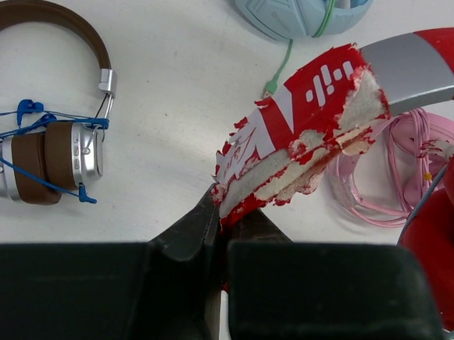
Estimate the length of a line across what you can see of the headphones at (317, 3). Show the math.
True span: about 18.4 cm
Edge pixels: (236, 3), (371, 3)
Apparent span = 371 - 236 = 135 px
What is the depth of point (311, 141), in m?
0.073
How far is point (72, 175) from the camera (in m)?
0.298
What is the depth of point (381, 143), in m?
0.502
